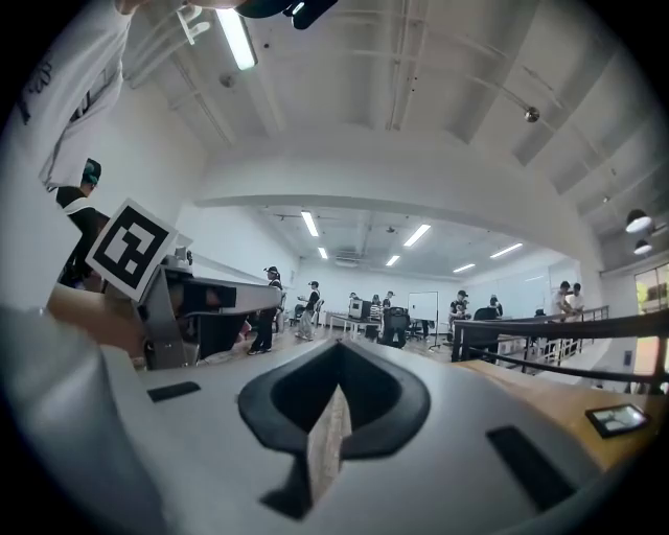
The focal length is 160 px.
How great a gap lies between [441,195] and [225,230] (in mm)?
3711

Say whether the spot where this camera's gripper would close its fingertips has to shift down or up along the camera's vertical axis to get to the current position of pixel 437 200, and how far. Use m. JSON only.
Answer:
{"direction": "up", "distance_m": 0.749}

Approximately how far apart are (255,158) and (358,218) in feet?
9.606

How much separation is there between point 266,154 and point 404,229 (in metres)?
4.057

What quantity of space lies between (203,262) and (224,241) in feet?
2.037

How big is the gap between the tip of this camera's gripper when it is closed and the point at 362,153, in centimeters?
212.4

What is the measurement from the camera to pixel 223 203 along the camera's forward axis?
178.7 centimetres

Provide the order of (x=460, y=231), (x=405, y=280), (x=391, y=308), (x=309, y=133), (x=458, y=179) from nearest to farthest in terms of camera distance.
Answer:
1. (x=458, y=179)
2. (x=309, y=133)
3. (x=391, y=308)
4. (x=460, y=231)
5. (x=405, y=280)

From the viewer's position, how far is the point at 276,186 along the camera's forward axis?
1.639 metres

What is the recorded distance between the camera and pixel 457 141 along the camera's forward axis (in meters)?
1.689

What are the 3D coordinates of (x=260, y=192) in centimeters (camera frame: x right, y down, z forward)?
(-90.1, -81.8, 163.2)

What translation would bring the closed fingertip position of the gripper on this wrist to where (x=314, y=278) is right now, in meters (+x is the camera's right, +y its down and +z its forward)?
(-0.918, 0.515, 5.771)

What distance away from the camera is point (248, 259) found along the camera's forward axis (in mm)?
3629

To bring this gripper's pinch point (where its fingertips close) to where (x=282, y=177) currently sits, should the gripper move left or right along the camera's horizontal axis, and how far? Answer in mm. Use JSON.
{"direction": "left", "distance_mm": 650}

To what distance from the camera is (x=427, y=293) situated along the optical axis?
454.2cm

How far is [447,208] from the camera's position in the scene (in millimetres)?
1478

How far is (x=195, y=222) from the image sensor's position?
191.6 centimetres

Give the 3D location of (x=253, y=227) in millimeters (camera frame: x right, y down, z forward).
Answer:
(-2155, -915, 3662)

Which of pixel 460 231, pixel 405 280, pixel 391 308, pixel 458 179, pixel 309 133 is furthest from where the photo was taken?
pixel 405 280

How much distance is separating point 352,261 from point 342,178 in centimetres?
417.4

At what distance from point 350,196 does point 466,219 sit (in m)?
1.416

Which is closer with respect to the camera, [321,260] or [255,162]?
[255,162]

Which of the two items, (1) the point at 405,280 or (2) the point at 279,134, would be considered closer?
(2) the point at 279,134

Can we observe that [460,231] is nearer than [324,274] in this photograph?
Yes

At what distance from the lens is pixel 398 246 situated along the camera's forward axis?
5.338m

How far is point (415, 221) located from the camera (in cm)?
401.5

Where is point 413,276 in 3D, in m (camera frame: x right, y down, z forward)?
(2.775, 0.484, 5.540)
